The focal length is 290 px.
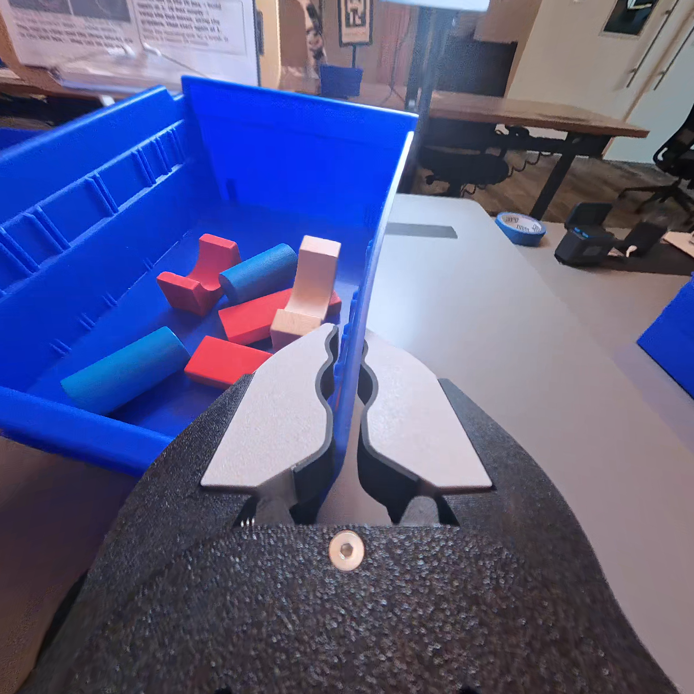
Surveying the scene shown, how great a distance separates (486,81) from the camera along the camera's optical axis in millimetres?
1885

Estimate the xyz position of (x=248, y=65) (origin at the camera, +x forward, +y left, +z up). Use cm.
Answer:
(37.3, 12.6, 36.0)

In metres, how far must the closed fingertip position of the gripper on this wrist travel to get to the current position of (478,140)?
2.16

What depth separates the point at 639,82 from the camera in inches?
138.89

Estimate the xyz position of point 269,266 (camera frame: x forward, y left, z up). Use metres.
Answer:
(0.231, 0.062, 0.064)

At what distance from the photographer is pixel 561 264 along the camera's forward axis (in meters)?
0.53

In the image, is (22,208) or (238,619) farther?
(22,208)

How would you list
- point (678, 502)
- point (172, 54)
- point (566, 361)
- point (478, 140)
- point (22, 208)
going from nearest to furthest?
point (22, 208)
point (678, 502)
point (566, 361)
point (172, 54)
point (478, 140)

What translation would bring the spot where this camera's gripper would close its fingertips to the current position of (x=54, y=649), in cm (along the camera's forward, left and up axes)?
(-10.2, 4.3, -5.2)

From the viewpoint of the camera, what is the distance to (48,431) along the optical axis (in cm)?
12.2

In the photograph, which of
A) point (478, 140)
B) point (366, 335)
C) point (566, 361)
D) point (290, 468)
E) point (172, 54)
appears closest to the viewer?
point (290, 468)

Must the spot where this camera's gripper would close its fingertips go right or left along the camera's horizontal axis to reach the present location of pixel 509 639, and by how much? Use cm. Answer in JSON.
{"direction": "right", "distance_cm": 2.3}

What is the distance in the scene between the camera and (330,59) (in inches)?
89.25

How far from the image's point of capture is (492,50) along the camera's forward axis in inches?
70.46

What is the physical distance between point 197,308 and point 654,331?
1.732ft

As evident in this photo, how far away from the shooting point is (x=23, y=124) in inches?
100.02

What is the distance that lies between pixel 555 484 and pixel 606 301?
0.39 m

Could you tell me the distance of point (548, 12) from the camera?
125.20 inches

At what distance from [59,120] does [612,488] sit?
7.720ft

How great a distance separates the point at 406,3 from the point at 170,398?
2.204 ft

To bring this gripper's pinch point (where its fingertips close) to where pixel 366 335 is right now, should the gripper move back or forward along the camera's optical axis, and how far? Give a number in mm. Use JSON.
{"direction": "back", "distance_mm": 27}

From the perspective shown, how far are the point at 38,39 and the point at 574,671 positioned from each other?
2.122 ft

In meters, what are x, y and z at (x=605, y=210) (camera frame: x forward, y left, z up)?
(0.517, -0.460, 0.242)

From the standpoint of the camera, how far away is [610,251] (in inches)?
20.80

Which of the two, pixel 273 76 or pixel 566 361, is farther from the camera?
pixel 273 76

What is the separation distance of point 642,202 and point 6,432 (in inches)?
173.79

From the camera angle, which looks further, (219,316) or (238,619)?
(219,316)
